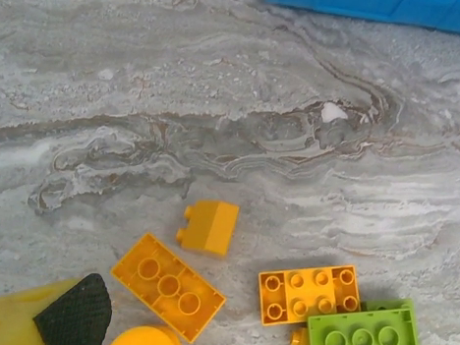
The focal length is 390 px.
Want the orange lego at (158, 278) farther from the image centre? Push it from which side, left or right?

Right

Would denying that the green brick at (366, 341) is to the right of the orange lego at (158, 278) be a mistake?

Yes

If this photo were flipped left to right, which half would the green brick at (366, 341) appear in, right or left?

Left

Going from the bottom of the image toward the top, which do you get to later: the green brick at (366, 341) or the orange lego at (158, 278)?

The orange lego

